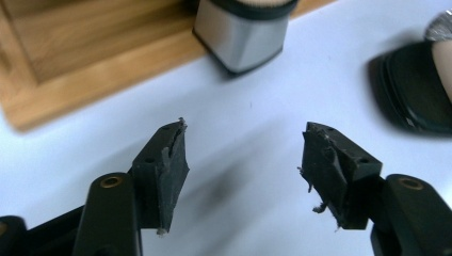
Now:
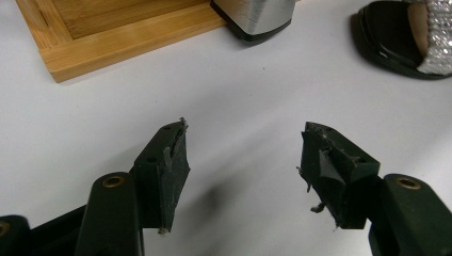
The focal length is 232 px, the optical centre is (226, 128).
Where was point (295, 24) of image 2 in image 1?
[289, 49]
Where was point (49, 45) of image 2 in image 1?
[11, 92]
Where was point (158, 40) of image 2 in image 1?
[132, 78]
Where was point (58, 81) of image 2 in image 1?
[22, 134]
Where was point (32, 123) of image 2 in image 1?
out of view
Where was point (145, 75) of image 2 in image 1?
[119, 119]
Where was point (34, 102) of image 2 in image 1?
out of view
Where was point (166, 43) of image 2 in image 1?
[143, 80]
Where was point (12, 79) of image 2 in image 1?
out of view
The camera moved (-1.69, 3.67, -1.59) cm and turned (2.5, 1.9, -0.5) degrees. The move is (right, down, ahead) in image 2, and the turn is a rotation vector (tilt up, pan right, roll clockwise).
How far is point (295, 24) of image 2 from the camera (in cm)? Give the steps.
Match in image 1: (289, 49)
Lens distortion: small
With the camera's turn undone = (289, 49) rotated by (-2.5, -1.9, 0.5) degrees = (281, 61)
Disparity in y = 61 - 24 = 37 px
Pixels from centre = 61 - 128 = -67 px
Depth = (focal length * move down - pixels from centre * move ahead) / disparity = (232 * 3.67 - (-67) * (-1.59)) / 37 = (851.44 - 106.53) / 37 = 744.91 / 37 = 20.1 cm
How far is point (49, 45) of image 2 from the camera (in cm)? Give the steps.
Match in image 1: (11, 92)
Lens distortion: small
With the camera's turn undone = (11, 92) rotated by (-2.5, -1.9, 0.5) degrees = (-2, 99)
Disparity in y = 99 - 45 = 54 px
Pixels from centre = 99 - 128 = -29 px
Depth = (focal length * move down - pixels from centre * move ahead) / disparity = (232 * 3.67 - (-29) * (-1.59)) / 54 = (851.44 - 46.11) / 54 = 805.33 / 54 = 14.9 cm
